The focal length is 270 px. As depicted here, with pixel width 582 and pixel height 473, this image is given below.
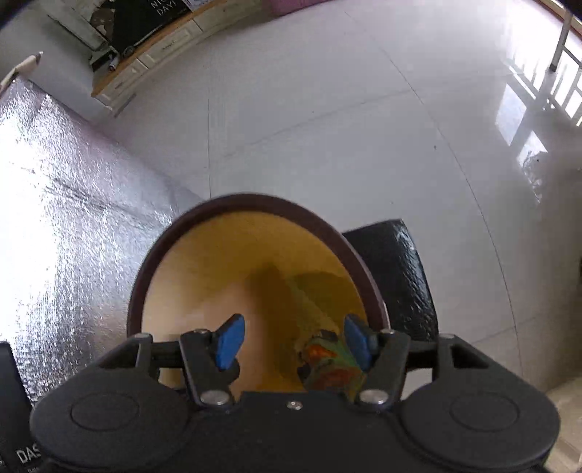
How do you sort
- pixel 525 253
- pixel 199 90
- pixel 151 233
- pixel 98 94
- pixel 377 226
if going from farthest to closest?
pixel 98 94
pixel 199 90
pixel 525 253
pixel 377 226
pixel 151 233

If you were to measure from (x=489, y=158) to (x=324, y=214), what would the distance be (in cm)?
52.1

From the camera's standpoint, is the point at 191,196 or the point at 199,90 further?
the point at 199,90

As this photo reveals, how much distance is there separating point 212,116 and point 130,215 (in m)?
0.84

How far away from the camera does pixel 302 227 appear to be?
171 millimetres

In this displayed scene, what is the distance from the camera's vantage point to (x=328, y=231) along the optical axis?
0.531ft

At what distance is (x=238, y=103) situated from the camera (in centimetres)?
97.5

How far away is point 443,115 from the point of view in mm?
676

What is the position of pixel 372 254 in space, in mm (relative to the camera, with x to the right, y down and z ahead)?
(120, 4, 436)

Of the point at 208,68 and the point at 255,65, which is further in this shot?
the point at 208,68

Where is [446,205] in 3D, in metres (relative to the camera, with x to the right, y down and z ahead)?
(0.382, -0.121, 0.623)

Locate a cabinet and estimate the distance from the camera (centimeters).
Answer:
[152,54], 126.0 centimeters

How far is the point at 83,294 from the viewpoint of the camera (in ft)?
0.84

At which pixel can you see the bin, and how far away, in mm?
(254, 203), 182 mm

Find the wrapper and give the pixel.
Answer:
(327, 364)

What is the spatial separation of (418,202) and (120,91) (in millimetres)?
2097

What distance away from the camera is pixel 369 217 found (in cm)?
68.9

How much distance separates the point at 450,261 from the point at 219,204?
590mm

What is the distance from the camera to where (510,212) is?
21.86 inches

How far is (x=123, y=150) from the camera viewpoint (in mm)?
392
